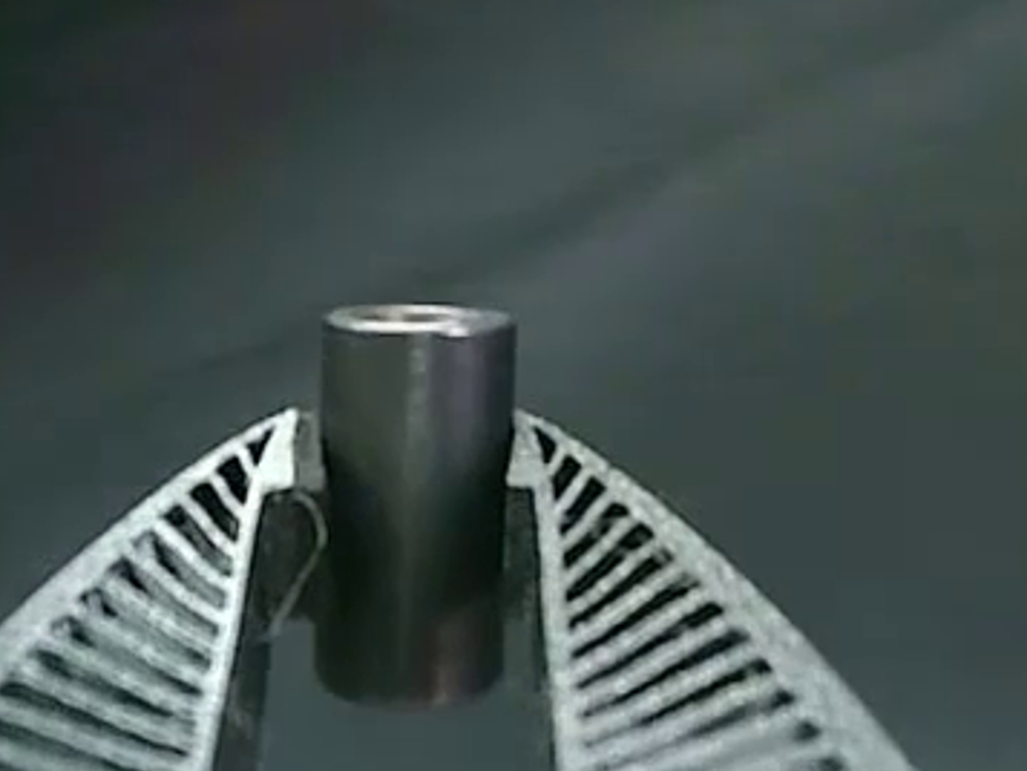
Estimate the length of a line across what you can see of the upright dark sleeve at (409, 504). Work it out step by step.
True span ≈ 1.7 cm
Opposite edges: (325, 500), (503, 509)
Apparent span = sqrt((503 - 325)^2 + (509 - 500)^2) = 178 px
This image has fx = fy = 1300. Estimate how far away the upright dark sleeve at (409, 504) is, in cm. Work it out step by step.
Distance from the camera = focal length * true span / apparent span = 1300 * 1.7 / 178 = 12.4 cm
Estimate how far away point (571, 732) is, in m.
0.090
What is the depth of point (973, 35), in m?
0.402
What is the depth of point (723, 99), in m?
0.375
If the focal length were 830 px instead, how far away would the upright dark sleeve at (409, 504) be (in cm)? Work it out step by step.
Distance from the camera = focal length * true span / apparent span = 830 * 1.7 / 178 = 7.9 cm
